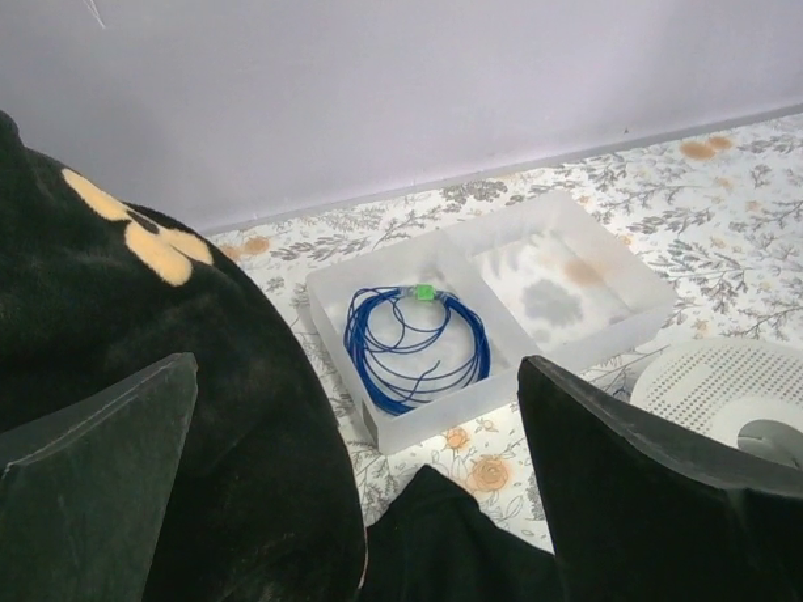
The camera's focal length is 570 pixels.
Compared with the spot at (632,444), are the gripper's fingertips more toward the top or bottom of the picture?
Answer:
Top.
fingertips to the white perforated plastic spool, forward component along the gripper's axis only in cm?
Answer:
Approx. 13.3 cm.
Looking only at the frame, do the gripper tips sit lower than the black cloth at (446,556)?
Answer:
No.
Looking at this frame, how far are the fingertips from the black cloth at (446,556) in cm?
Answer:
Approx. 29.0 cm.
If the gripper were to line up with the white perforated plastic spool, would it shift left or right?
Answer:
Right.
